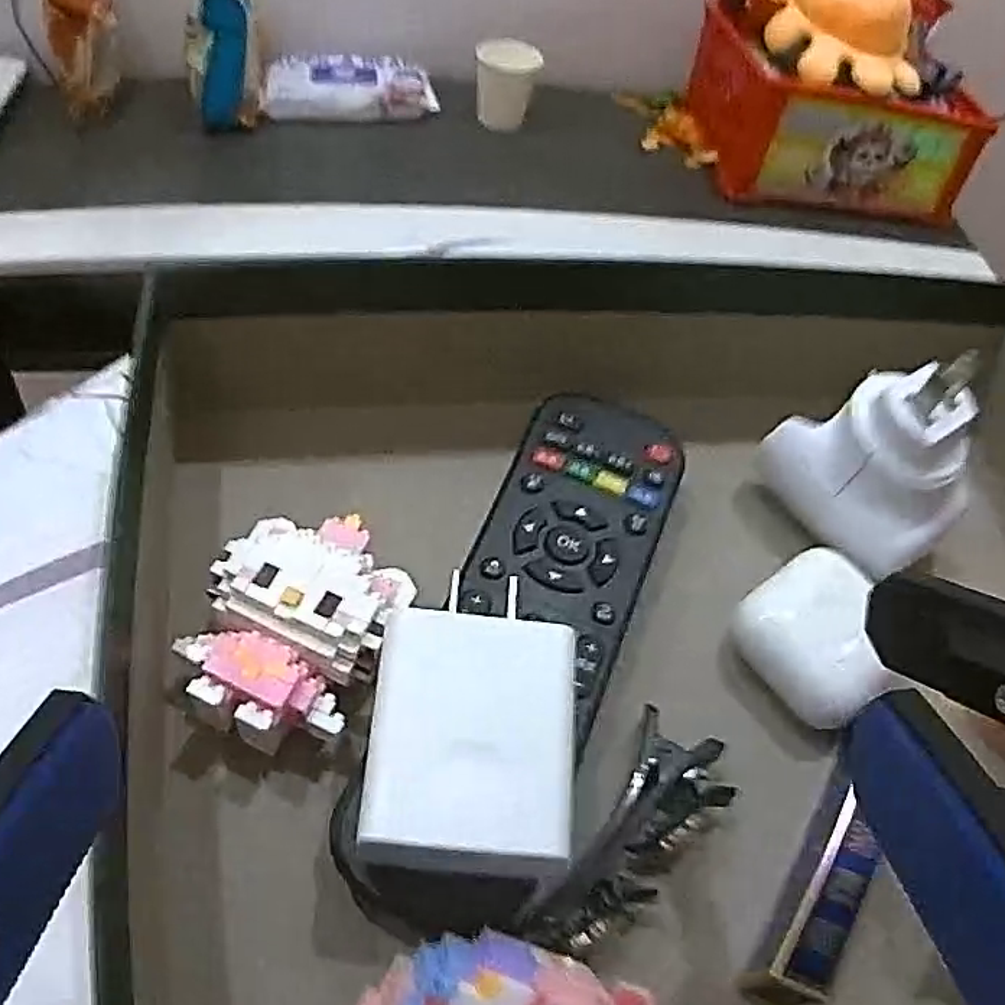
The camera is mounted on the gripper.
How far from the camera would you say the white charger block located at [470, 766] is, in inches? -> 6.3
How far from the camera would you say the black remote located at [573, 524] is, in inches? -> 9.0
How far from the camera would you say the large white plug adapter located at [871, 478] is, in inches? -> 9.0
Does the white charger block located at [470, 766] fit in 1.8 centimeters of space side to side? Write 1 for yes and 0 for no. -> 0
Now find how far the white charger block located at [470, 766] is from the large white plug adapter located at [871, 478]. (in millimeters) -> 139
